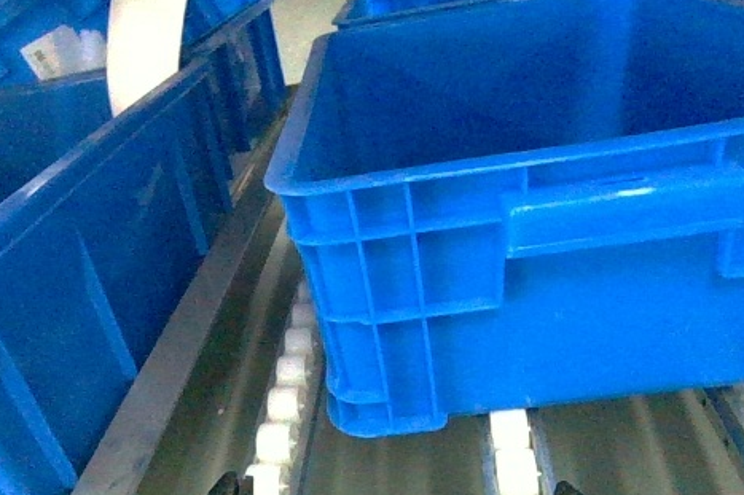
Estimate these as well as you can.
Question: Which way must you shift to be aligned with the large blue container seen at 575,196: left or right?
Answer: right

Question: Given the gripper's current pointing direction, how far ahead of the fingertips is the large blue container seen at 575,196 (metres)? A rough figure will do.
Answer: 0.20 metres

